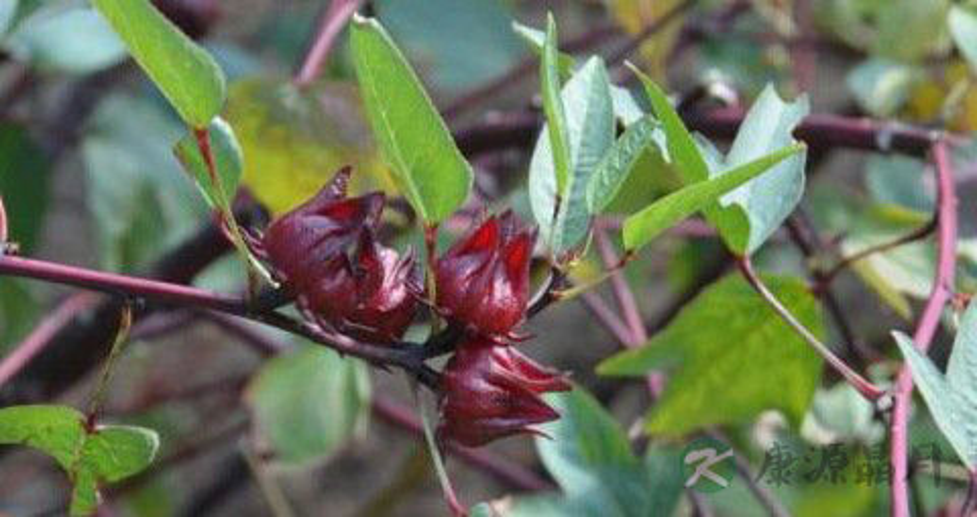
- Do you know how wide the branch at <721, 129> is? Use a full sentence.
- The real width of the branch at <721, 129> is roughly 0.5 inches.
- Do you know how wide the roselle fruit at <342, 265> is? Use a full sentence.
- The real width of the roselle fruit at <342, 265> is roughly 1.5 inches.
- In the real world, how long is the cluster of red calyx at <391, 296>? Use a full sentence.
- The length of the cluster of red calyx at <391, 296> is about 3.9 inches.
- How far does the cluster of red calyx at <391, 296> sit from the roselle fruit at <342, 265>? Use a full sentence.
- The cluster of red calyx at <391, 296> lies at a distance from the roselle fruit at <342, 265> of about 0.7 inches.
